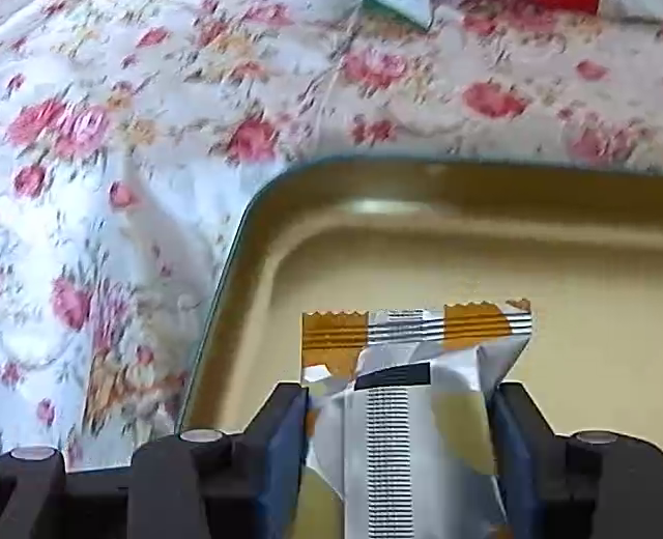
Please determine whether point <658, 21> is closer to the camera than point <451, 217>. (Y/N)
N

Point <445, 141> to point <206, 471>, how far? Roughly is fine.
221 mm

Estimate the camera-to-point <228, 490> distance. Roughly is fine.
100 mm

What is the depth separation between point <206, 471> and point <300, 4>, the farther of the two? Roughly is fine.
264 mm

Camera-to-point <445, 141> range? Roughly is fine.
301 mm

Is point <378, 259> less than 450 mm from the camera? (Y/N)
Y

